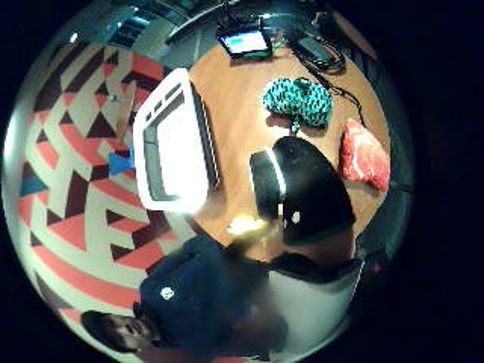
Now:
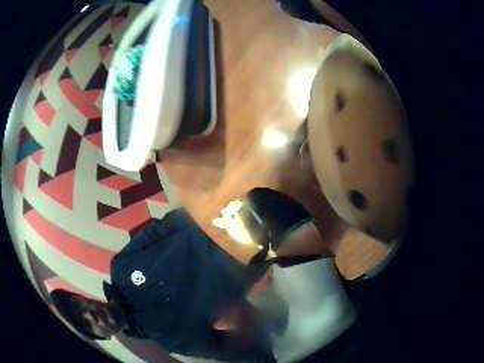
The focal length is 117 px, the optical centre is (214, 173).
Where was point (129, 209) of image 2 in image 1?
[142, 249]
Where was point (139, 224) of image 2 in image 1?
[154, 262]
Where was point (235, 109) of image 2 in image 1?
[227, 171]
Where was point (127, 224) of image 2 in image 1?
[142, 263]
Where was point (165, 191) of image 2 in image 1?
[174, 230]
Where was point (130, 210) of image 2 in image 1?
[143, 250]
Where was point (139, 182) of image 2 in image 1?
[148, 224]
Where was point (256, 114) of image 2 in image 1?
[237, 173]
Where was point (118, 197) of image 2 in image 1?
[130, 239]
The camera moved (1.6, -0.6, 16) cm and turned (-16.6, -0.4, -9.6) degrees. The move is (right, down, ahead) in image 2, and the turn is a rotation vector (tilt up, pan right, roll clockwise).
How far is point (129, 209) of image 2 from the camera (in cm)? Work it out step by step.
Match in image 1: (142, 249)
Lens distortion: too large to triangulate
Depth ≈ 108.9 cm
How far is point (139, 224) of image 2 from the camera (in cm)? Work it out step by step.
Match in image 1: (154, 262)
Lens distortion: too large to triangulate
Depth ≈ 103.8 cm
